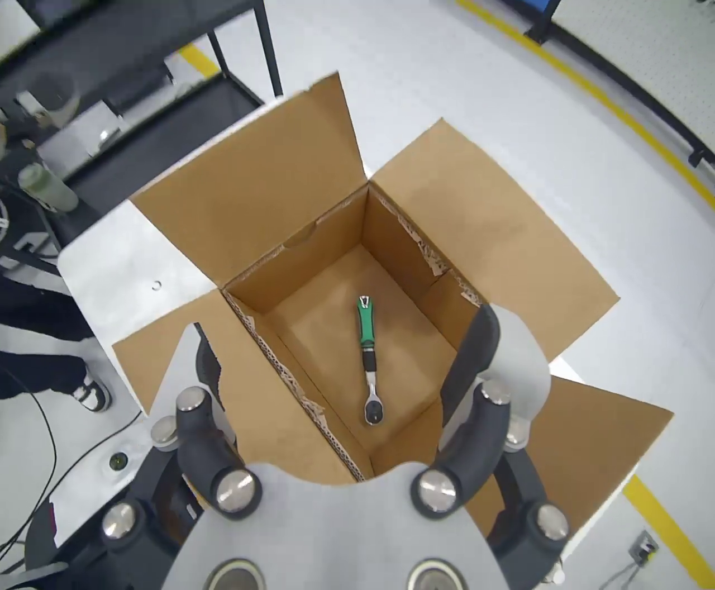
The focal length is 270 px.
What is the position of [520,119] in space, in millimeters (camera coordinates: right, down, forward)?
(969, -993, 1353)

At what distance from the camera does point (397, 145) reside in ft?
4.227

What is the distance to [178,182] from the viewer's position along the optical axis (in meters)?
0.243

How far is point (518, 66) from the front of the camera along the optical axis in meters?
1.447

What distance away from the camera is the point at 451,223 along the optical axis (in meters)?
0.314

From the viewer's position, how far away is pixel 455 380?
0.098 m

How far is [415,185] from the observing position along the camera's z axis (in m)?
0.327

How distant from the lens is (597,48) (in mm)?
1305

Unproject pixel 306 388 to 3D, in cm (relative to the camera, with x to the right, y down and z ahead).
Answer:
(-4.8, 11.2, 35.1)

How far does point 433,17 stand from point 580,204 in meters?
1.485

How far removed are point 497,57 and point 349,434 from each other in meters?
2.196

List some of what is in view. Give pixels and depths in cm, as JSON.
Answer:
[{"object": "single ratchet wrench", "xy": [366, 357], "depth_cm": 42.5}]

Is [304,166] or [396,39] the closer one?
[304,166]

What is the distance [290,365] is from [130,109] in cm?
174.0

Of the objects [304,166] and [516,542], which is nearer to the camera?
[516,542]

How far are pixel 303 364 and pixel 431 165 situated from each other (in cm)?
34.5

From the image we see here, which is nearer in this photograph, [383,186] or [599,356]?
[383,186]

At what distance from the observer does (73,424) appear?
955mm
